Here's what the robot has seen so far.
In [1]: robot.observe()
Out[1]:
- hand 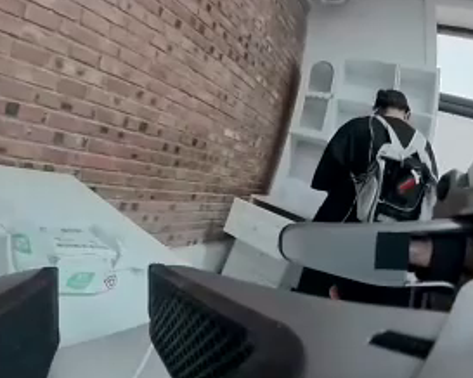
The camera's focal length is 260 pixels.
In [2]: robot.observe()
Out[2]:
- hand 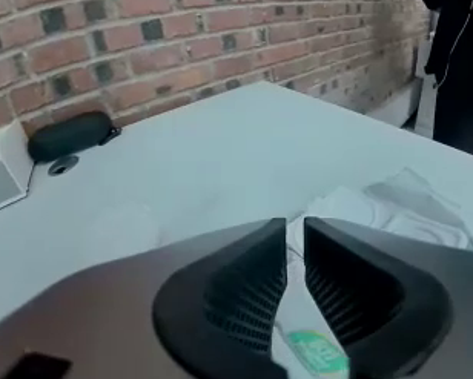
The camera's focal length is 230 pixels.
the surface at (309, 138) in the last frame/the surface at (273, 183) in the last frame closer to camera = surface at (273, 183) in the last frame
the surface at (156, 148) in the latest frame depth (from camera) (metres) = 0.4
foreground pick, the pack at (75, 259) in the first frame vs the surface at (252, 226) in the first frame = pack at (75, 259) in the first frame
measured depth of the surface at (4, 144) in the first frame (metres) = 0.5
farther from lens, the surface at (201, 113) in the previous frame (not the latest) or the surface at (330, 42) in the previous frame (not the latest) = surface at (330, 42) in the previous frame (not the latest)
